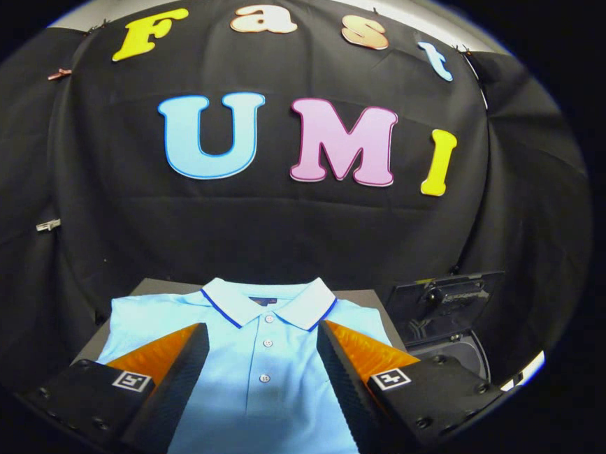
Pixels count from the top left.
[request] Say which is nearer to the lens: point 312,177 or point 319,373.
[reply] point 319,373
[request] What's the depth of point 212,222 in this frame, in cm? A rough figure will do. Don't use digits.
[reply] sixty-nine centimetres
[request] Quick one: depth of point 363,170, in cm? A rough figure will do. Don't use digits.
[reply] seventy-one centimetres
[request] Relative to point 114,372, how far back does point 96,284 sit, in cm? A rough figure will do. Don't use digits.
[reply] fifty-nine centimetres
